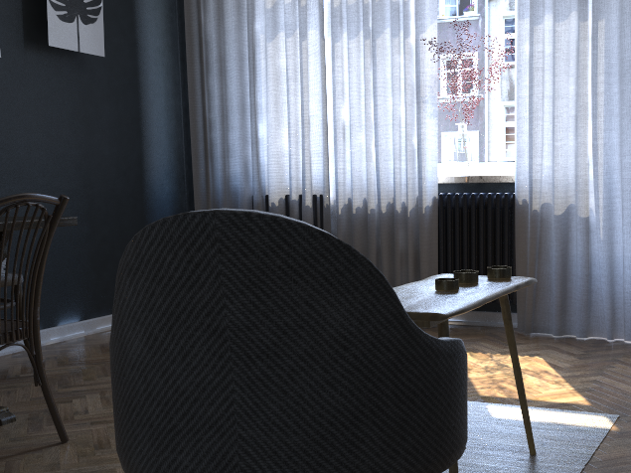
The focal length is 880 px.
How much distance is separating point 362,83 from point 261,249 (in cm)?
383

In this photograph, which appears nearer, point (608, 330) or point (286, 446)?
point (286, 446)

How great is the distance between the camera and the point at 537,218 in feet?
14.7

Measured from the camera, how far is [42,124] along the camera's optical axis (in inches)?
187

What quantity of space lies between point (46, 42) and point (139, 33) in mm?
755

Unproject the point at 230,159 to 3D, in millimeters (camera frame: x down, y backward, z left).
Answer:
(-462, -5457, 513)

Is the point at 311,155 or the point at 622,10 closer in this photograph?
the point at 622,10

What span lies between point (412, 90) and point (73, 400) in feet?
7.97

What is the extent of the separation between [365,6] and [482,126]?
93 cm

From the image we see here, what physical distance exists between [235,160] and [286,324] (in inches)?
166

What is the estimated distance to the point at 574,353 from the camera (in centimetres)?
405

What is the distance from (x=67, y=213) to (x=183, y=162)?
1.07 meters

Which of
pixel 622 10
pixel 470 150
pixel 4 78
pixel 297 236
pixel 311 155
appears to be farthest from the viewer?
pixel 311 155

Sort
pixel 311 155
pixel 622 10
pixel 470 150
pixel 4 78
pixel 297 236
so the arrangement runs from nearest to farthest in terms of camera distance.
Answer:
pixel 297 236 → pixel 622 10 → pixel 4 78 → pixel 470 150 → pixel 311 155

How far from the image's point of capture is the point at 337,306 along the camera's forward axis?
4.23 ft

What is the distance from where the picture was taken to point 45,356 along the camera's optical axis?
14.5 ft

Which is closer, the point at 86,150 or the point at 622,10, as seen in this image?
the point at 622,10

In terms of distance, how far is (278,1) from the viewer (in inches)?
205

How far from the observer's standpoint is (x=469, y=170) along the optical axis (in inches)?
191

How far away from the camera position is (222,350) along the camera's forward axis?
1.30 m

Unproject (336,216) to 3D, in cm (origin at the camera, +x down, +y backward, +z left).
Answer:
(-11, -505, -12)

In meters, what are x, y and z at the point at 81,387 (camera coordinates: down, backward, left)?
(0.63, -3.72, 0.97)

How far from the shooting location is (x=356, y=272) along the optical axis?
129cm
